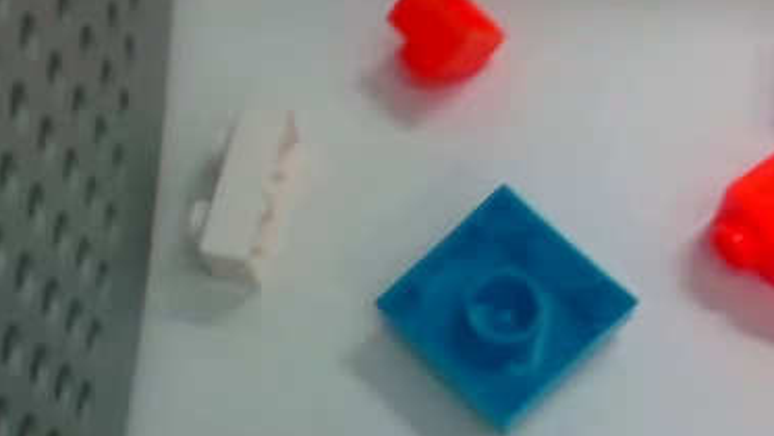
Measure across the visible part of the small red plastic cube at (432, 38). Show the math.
Real size ≈ 1.7 cm
Endpoints: (405, 66), (471, 0)
Size in the image = sqrt((471 - 405)^2 + (66 - 0)^2) = 93 px
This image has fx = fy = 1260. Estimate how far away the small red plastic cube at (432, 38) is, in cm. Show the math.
Depth = focal length * real size / size in the image = 1260 * 1.7 / 93 = 23.0 cm
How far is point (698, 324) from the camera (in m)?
0.23
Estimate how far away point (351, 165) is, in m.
0.25
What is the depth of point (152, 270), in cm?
24.7
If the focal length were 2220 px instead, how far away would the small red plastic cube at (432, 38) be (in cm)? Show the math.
Depth = focal length * real size / size in the image = 2220 * 1.7 / 93 = 40.6 cm
